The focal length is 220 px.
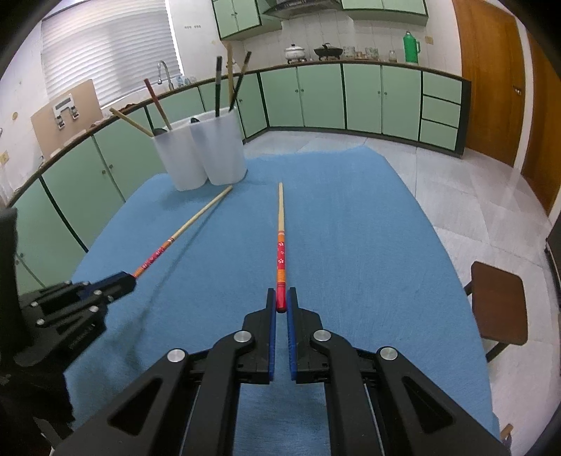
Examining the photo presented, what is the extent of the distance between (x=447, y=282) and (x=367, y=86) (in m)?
2.024

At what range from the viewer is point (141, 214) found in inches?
13.64

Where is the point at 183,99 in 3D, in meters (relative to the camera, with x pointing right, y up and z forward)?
(-0.758, 1.089, 1.304)

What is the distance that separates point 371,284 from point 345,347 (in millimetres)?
121

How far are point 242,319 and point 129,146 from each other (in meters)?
1.540

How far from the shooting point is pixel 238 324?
0.171 m

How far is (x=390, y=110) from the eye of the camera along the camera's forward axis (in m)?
1.511

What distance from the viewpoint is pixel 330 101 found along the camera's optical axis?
1.770 metres

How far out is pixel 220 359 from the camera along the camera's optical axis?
0.065 m

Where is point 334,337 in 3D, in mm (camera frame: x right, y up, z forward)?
(22, -39, 78)

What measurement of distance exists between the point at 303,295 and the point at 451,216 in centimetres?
118.5

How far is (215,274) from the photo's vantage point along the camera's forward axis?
0.216 meters

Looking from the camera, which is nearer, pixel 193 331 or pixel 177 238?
pixel 193 331

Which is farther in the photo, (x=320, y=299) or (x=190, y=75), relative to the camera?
(x=190, y=75)

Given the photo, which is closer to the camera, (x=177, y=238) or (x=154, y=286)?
(x=154, y=286)

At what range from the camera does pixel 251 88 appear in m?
1.892

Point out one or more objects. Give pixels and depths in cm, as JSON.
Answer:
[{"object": "blue cloth", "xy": [351, 246], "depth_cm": 21.5}]

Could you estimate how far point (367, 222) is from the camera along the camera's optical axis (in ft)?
0.779
